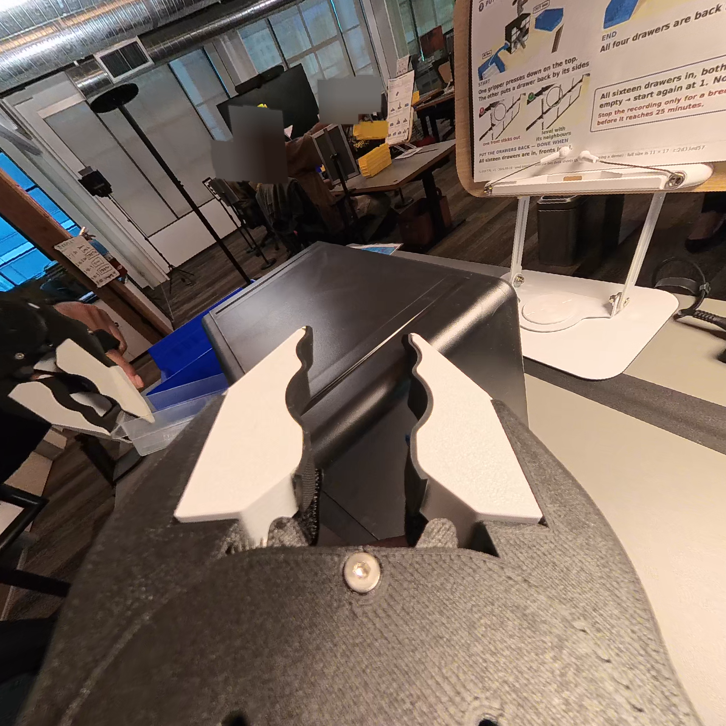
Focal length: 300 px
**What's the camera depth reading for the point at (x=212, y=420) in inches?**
3.3 in

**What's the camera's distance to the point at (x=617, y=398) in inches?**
12.2 in

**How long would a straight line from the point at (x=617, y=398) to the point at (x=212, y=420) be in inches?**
14.8 in

